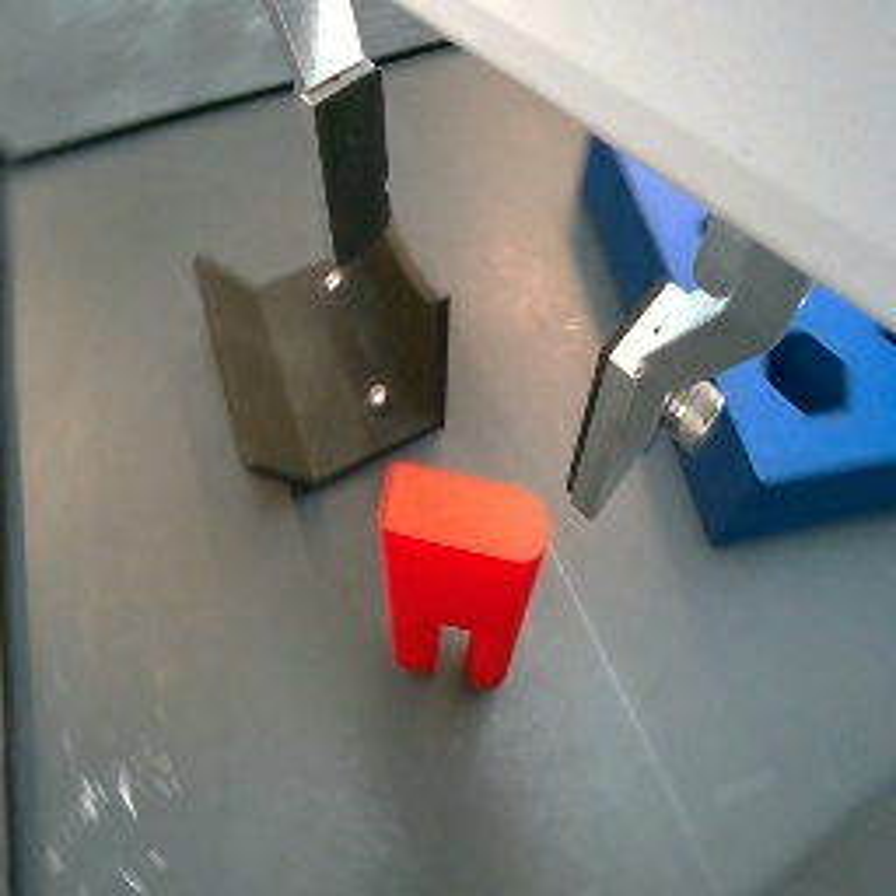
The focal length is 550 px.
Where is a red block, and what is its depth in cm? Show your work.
Position in the image: (463, 551)
Opposite edges: (386, 558), (528, 594)
Apparent size = sqrt((528 - 386)**2 + (594 - 558)**2) = 146 px
True size ~ 4.8 cm
Depth = focal length * true size / apparent size = 550 * 4.8 / 146 = 18.1 cm
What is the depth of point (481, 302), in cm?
35.3
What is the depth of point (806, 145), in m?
0.06
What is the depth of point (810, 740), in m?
0.24
